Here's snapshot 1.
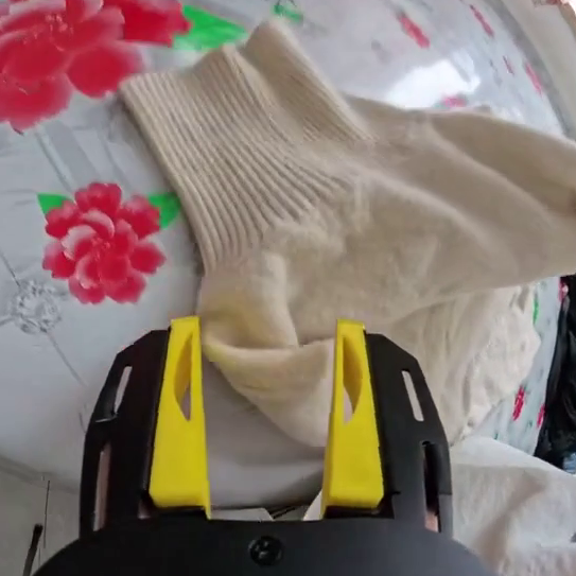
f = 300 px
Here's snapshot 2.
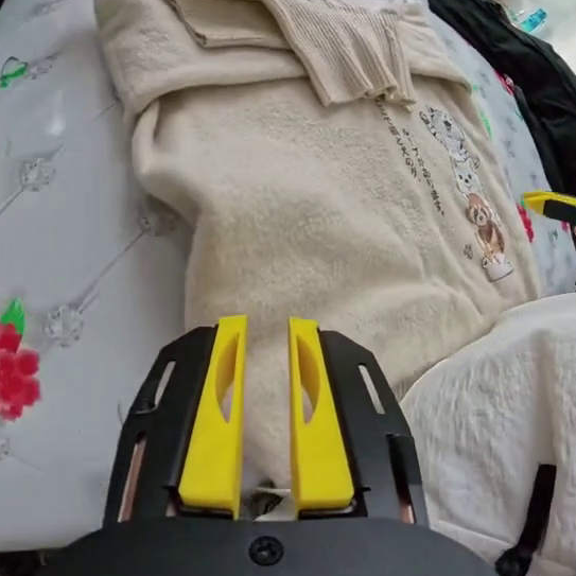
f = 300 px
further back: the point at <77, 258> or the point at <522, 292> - the point at <522, 292>
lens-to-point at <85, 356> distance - 0.19 m
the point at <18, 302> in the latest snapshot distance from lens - 0.17 m
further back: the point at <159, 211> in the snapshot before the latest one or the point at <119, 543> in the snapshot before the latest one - the point at <159, 211> in the snapshot before the latest one
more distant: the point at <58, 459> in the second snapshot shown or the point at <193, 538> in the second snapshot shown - the point at <58, 459> in the second snapshot shown
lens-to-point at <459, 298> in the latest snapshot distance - 0.32 m
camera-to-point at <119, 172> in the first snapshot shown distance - 0.17 m
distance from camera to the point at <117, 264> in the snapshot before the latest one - 0.17 m
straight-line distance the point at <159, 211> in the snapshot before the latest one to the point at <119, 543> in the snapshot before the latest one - 0.18 m
